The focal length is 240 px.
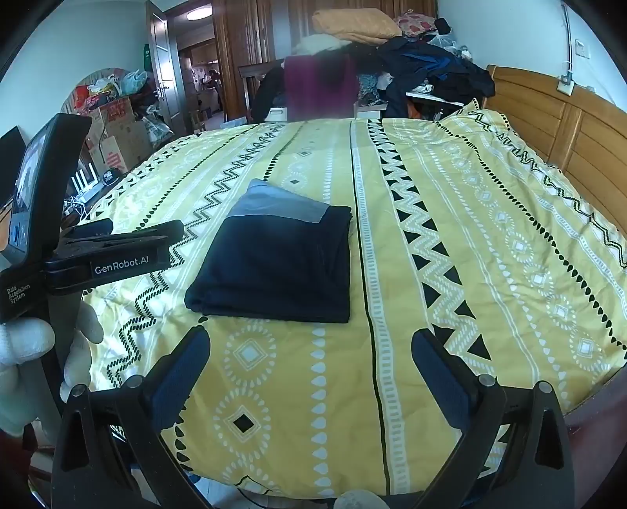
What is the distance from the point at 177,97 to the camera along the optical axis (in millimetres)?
1712

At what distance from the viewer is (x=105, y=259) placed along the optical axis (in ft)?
0.278

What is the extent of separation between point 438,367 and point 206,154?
100.3 cm

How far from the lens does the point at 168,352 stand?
0.866ft

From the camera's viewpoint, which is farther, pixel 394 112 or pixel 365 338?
pixel 394 112

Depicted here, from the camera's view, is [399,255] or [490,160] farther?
[490,160]

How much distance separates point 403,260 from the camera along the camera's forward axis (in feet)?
1.222

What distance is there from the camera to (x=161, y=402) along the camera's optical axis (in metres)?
0.060

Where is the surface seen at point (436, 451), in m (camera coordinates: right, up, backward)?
(0.129, -0.193, -0.164)

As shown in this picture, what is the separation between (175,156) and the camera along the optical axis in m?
0.861

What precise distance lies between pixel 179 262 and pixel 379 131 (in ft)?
3.151

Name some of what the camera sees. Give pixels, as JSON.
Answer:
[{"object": "wooden headboard", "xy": [568, 129]}]

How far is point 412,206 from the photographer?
49.6 centimetres

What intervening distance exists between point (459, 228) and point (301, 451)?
0.487 m

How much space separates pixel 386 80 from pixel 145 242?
1527 millimetres

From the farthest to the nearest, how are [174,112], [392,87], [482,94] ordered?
[174,112]
[392,87]
[482,94]

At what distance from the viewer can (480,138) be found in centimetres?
64.0

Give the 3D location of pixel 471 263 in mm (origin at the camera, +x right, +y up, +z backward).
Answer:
(288, 1, -363)
